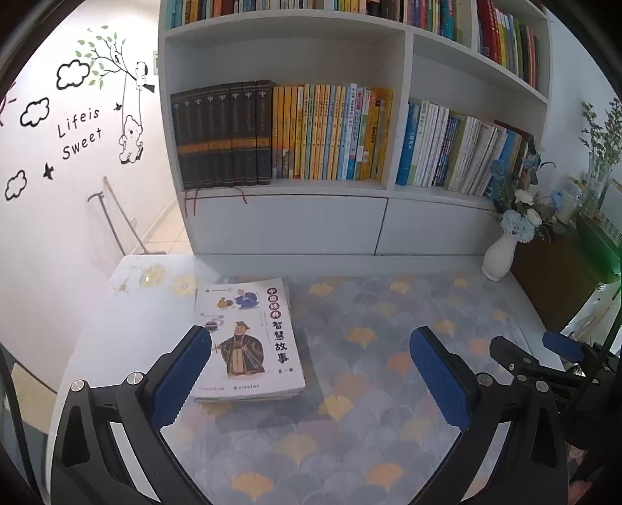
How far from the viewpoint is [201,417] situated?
28.7 cm

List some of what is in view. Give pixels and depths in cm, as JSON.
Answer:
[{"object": "white bookcase", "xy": [280, 217], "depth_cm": 54.3}]

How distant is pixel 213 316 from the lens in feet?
1.212

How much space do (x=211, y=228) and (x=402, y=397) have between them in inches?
21.41

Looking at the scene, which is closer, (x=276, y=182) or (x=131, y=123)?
(x=276, y=182)

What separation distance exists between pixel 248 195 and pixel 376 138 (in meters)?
0.315

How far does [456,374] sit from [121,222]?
1.959 metres

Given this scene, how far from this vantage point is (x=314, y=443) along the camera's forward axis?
274 millimetres

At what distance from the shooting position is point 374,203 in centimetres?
53.0

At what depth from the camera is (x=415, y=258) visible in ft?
2.037

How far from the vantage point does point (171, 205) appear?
88.41 inches

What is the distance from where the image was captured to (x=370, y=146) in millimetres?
488

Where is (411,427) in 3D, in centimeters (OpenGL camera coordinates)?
(16.5, -26.9, -28.6)

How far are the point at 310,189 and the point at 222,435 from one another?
0.496 metres

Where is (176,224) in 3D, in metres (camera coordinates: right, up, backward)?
(-1.289, 0.340, -2.077)

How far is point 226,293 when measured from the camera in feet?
1.356

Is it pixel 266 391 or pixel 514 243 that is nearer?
pixel 266 391

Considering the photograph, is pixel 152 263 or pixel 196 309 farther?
pixel 152 263
